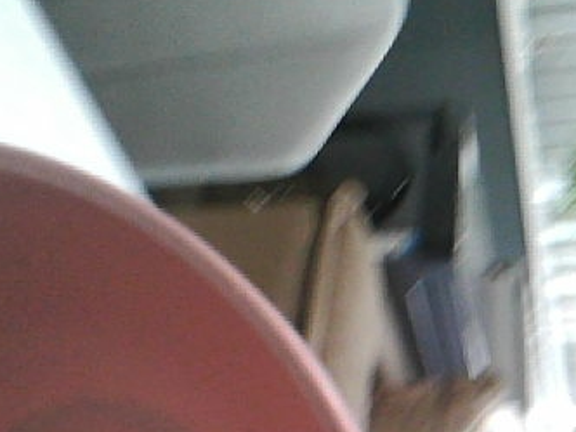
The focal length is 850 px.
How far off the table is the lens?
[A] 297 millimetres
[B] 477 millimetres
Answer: [A] 297 millimetres
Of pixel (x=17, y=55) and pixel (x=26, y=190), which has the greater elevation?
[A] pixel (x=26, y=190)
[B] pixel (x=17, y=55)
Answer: [A] pixel (x=26, y=190)
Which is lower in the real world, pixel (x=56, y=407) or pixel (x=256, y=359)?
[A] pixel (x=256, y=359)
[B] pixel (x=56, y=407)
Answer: [B] pixel (x=56, y=407)
